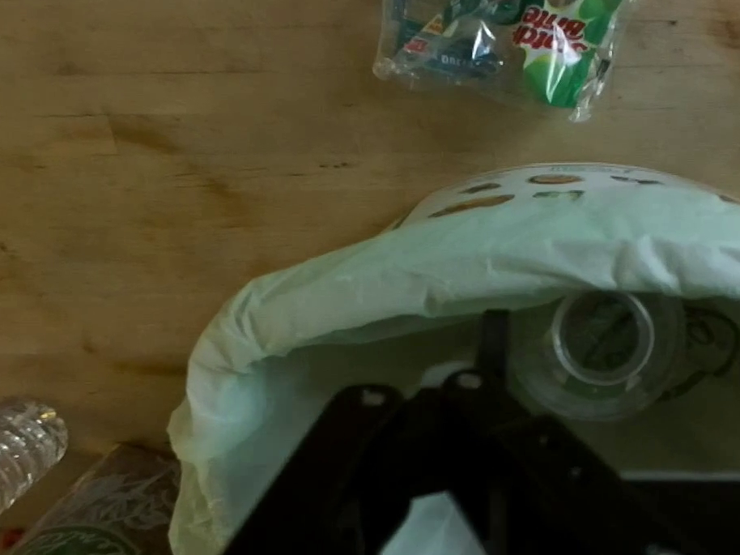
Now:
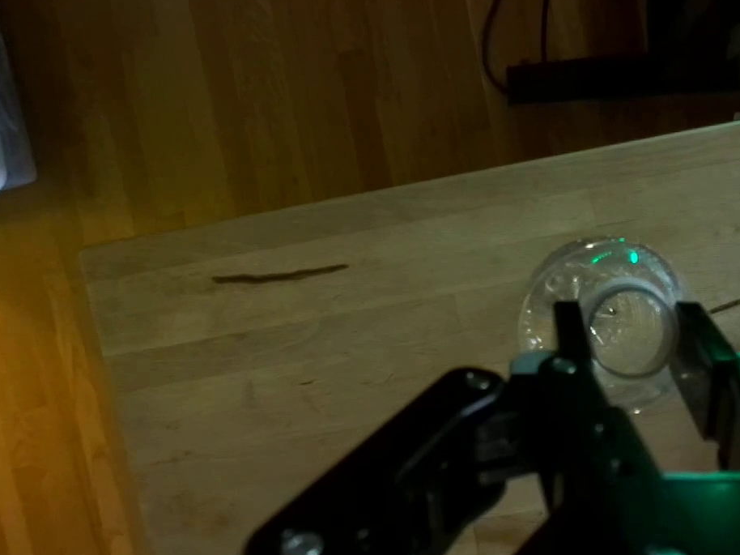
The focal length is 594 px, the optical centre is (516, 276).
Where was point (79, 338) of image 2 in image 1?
out of view
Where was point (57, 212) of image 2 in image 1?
out of view
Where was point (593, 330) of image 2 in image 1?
moved
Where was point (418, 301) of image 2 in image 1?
out of view
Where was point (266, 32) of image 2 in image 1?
out of view
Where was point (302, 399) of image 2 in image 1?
out of view
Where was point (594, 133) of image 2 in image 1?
out of view
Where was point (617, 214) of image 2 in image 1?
out of view
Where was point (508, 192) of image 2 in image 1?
out of view
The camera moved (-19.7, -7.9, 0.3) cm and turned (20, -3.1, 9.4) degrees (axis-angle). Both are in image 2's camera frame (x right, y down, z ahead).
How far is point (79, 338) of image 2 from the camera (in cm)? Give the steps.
In image 1: out of view, so can't triangulate
Depth ~ 132.3 cm
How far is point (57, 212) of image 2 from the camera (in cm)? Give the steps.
In image 1: out of view, so can't triangulate
Depth ~ 128.6 cm
